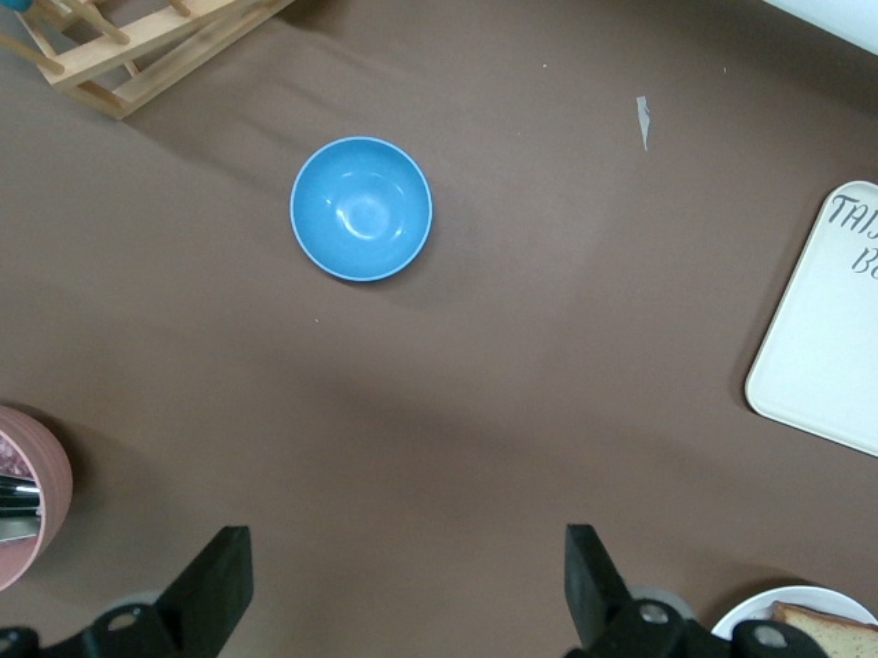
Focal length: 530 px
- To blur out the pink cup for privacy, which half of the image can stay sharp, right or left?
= right
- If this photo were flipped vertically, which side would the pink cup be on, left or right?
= left
